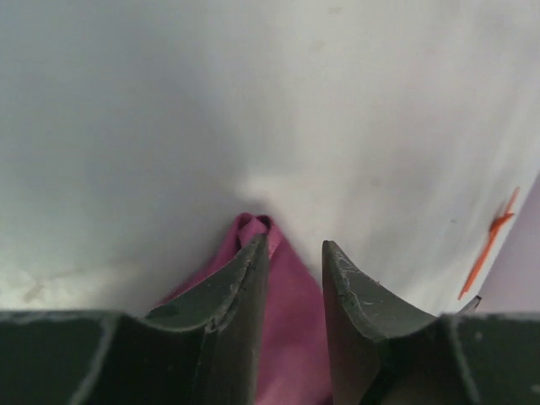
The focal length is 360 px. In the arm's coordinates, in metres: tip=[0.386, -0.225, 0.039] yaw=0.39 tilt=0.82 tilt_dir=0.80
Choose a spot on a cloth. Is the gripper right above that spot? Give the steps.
Cloth: at (294, 363)
Where the gripper would land: (259, 225)
Offset right in the image ≈ 0.003 m
Offset up in the image ≈ -0.090 m
Image right, in the arm's axes = (cos(yaw), sin(yaw)) = (cos(0.39), sin(0.39)) = (0.925, 0.380)
Image up, in the arm's axes = (-sin(yaw), cos(yaw)) = (-0.380, 0.925)
Move = offset right × image right + offset up × image up = 0.003 × (0.925, 0.380) + (-0.090) × (-0.380, 0.925) = (0.037, -0.082) m
New position = tip + move = (0.386, -0.225) + (0.037, -0.082) = (0.423, -0.307) m
Length of the move = √(0.037² + (-0.082)²) = 0.090 m
Lined up (within 0.02 m)? 0.090 ≥ 0.02, so no
